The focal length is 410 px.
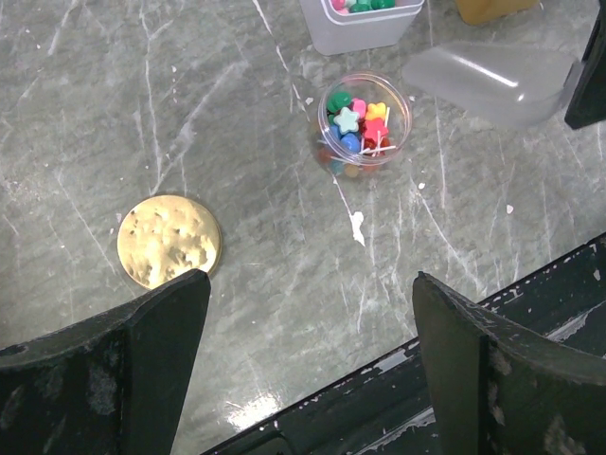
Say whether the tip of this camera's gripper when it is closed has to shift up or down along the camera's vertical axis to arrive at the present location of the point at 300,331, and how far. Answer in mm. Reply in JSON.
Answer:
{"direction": "down", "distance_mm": 76}

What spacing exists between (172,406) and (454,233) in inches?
14.12

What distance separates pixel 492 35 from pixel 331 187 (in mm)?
273

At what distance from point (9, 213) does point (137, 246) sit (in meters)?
0.10

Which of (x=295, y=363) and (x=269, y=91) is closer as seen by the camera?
(x=295, y=363)

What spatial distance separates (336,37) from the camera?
1.258 feet

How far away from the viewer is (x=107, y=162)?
36.1 centimetres

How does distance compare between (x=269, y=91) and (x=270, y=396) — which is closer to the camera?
(x=270, y=396)

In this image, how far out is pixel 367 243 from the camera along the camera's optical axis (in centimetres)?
39.6

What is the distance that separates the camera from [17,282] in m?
0.34

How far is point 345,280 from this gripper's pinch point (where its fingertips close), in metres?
0.24

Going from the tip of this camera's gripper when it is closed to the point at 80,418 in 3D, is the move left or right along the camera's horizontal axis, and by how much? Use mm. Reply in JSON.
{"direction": "left", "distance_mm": 42}

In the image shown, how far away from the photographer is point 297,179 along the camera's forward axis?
39.1cm

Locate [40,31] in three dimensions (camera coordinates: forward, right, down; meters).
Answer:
(0.365, -0.228, -0.170)

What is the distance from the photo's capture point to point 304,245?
0.38 m

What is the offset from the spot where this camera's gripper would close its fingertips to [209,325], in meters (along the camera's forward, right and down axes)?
(0.209, -0.083, 0.067)

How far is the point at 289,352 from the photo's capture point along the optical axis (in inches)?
14.49

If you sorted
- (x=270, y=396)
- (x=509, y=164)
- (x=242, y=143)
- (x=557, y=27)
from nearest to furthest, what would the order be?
(x=270, y=396) → (x=242, y=143) → (x=509, y=164) → (x=557, y=27)

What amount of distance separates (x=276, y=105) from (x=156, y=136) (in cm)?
11.4

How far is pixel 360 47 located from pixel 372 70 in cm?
2.6

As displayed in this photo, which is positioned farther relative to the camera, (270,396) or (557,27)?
(557,27)

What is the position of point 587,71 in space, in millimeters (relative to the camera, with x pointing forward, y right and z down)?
(230, 168, -92)

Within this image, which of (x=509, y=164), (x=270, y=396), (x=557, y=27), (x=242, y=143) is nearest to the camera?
(x=270, y=396)

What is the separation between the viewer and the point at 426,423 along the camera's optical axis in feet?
1.23

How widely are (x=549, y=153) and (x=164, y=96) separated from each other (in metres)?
0.42

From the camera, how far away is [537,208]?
0.44 m

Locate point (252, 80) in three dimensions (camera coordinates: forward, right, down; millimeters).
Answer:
(396, -48, -141)
